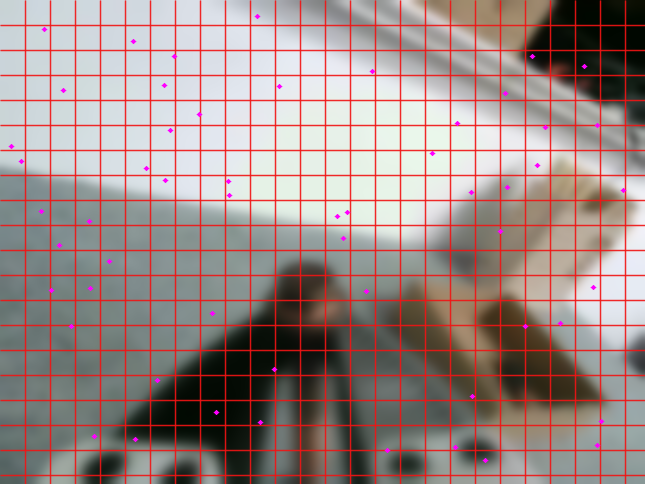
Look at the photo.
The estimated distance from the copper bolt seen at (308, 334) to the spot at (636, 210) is 0.642 meters.
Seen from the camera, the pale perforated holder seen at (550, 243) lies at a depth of 0.592 meters.
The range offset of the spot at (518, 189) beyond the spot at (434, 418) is 0.587 meters.
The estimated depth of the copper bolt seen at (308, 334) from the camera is 0.114 meters.
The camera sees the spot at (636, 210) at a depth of 0.599 meters.
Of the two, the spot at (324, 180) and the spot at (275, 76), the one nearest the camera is the spot at (275, 76).
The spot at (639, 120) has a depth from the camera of 0.645 meters.
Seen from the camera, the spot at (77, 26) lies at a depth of 0.373 meters.
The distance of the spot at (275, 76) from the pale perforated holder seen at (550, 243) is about 0.404 meters.
